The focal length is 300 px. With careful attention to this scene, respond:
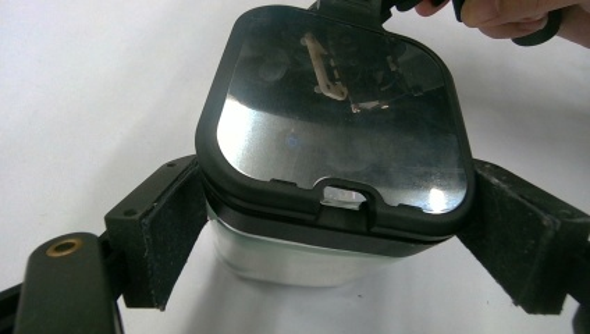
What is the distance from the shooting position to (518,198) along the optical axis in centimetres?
7.0

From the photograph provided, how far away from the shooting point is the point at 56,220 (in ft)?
0.45

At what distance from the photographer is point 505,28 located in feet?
0.54

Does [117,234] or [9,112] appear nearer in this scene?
[117,234]

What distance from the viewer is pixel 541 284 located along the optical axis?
0.219ft

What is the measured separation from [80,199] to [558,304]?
18.0 centimetres

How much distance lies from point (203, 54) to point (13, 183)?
127 mm

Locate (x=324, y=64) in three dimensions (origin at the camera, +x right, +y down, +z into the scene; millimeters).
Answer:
(8, -29, 84)

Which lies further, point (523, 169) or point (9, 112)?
point (523, 169)

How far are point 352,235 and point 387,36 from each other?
0.06 m

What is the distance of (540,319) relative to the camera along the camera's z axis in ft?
0.51

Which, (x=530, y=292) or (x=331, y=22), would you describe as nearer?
(x=530, y=292)

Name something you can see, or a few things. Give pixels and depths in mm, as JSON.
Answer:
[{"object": "box", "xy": [334, 139], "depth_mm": 73}]

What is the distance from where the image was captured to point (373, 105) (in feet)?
0.26

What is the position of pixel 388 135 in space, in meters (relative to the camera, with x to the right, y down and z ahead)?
(0.024, -0.008, 0.076)

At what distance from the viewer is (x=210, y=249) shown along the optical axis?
14.3cm

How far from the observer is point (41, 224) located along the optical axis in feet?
0.44

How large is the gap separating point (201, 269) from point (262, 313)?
0.03 m
